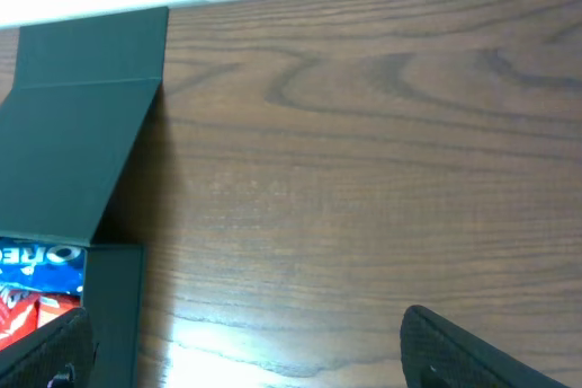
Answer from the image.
(1) In the image, to move the Oreo packet @ x=3, y=258 to the open box @ x=110, y=327, is the direction down or up? Answer in JSON.
Solution: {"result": "down"}
(2) is the robot's hand on the left or right of the Oreo packet @ x=3, y=258 in this shot? Answer in JSON.
Solution: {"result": "right"}
(3) Imagine someone sliding the open box @ x=110, y=327 over to the Oreo packet @ x=3, y=258. Right or left, in the image? Answer in JSON.
Solution: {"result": "left"}
(4) i'm wondering: would 30 centimeters forward take the fingertips past the open box @ x=110, y=327? Answer in JSON.
Solution: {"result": true}
(5) If the gripper moves 9 centimeters forward, will its fingertips overshoot the Oreo packet @ x=3, y=258? Answer in JSON.
Solution: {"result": false}
